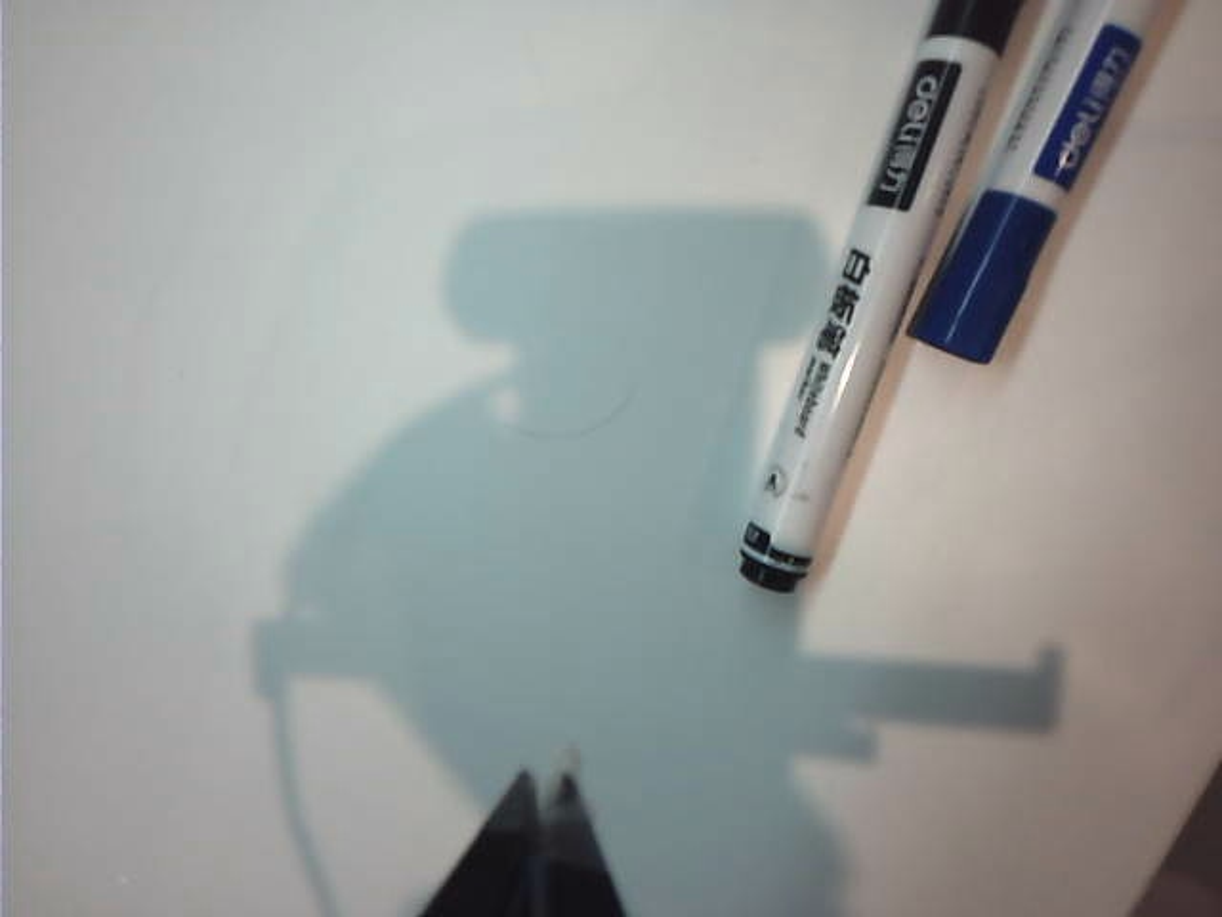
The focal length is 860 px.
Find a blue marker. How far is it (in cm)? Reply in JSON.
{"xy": [974, 295], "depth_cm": 16.8}
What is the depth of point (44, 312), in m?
0.223
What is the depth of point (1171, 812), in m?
0.186
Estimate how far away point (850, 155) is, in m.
0.181
